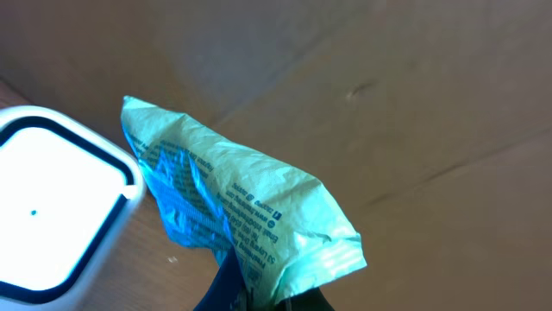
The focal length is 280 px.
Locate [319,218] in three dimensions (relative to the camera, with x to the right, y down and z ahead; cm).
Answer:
(1.3, 1.7, 7.7)

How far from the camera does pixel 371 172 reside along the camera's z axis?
23.0cm

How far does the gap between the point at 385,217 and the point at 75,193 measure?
0.781ft

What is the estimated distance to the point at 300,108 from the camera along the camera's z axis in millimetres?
210

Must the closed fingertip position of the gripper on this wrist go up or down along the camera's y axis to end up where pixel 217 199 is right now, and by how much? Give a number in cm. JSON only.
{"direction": "up", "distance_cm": 2.1}

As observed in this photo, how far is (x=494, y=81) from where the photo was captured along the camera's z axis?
6.97 inches

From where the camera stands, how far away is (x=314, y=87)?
0.652 ft

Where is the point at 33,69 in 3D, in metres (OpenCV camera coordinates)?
(-0.203, -0.072, 0.234)

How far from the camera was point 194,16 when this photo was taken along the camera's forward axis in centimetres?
18.6

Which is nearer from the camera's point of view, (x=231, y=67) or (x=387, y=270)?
(x=231, y=67)

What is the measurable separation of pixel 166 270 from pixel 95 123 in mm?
150

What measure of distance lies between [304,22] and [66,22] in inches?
6.87

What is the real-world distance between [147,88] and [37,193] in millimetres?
110

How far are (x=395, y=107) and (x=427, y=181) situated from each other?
0.243 ft

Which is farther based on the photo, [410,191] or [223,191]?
[410,191]

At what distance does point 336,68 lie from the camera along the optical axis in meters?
0.189

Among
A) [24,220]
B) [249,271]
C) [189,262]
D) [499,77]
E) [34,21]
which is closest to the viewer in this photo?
[249,271]

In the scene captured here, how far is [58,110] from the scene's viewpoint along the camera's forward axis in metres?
0.253

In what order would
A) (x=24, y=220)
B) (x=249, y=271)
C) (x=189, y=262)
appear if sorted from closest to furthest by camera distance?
1. (x=249, y=271)
2. (x=24, y=220)
3. (x=189, y=262)

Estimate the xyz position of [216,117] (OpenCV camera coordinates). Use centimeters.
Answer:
(-4.6, -2.9, 22.6)

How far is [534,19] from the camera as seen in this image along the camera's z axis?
156 millimetres

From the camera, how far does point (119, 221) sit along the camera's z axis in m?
0.169

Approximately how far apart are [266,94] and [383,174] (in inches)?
4.55

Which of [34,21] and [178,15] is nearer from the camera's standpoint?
[178,15]

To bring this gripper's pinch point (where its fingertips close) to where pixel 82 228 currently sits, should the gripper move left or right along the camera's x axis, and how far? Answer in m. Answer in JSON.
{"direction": "left", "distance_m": 0.105}

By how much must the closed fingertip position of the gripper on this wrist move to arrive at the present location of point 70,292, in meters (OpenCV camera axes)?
(-0.104, 0.036, 0.048)

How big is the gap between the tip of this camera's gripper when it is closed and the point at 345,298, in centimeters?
28.9
